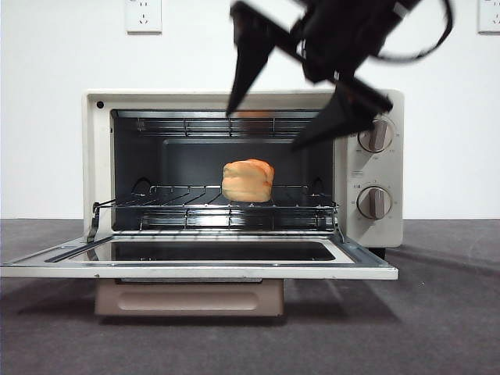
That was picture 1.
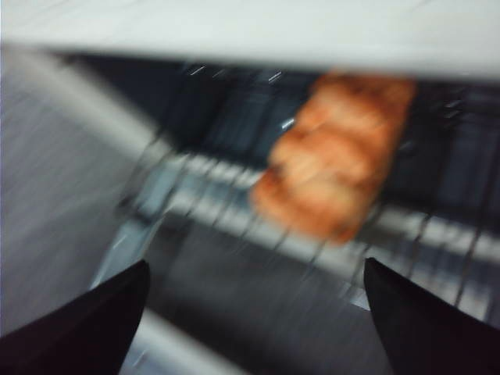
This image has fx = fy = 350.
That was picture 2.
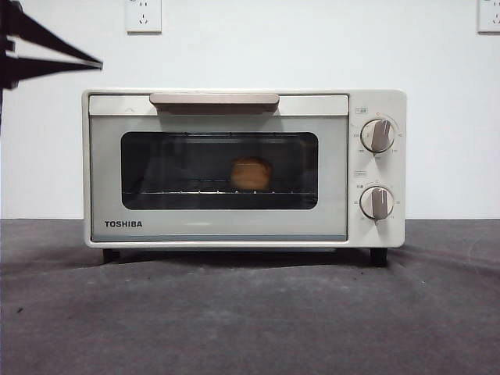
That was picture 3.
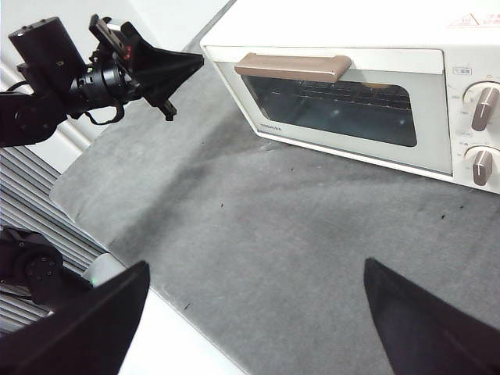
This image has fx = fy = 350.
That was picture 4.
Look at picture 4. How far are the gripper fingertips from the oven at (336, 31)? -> I'd put it at 28.0 centimetres.
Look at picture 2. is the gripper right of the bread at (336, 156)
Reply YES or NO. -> NO
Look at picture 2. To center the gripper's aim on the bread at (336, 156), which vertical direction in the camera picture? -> Move the hand up.
